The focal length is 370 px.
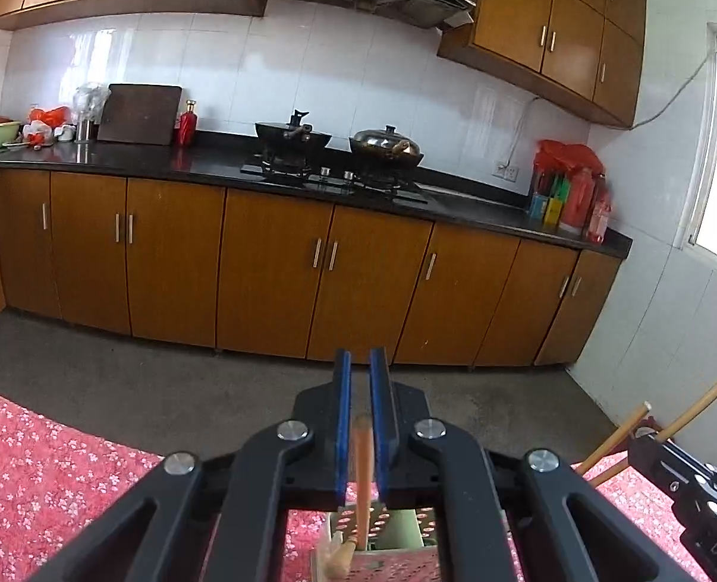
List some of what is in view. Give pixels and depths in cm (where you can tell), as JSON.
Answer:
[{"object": "perforated metal utensil holder", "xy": [386, 554], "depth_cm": 19.3}, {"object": "wooden utensil", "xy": [362, 471]}, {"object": "grey floor", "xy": [184, 394], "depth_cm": 122.4}, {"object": "red floral tablecloth", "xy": [35, 477]}]

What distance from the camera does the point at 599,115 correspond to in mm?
1539

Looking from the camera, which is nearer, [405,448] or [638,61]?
[405,448]

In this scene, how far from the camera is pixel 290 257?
130.1 cm

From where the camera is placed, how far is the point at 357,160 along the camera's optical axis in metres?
1.46

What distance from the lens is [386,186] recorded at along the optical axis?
4.679 ft

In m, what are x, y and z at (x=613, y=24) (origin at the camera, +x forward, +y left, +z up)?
(1.190, -1.377, 1.403)

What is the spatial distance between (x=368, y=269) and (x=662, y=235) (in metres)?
1.49

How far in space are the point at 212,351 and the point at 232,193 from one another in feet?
2.33

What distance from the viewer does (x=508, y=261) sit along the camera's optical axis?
1468 millimetres

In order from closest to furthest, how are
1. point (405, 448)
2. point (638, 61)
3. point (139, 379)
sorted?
point (405, 448)
point (139, 379)
point (638, 61)

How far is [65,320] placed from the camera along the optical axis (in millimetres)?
1299

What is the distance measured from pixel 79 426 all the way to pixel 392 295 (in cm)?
128.8

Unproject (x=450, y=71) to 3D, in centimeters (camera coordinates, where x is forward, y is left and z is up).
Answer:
(158.7, -47.7, 112.0)

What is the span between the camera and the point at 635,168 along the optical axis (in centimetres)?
150.3

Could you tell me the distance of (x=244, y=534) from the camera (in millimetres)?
50

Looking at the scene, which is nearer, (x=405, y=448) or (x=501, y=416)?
(x=405, y=448)

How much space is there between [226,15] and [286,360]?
1663 millimetres
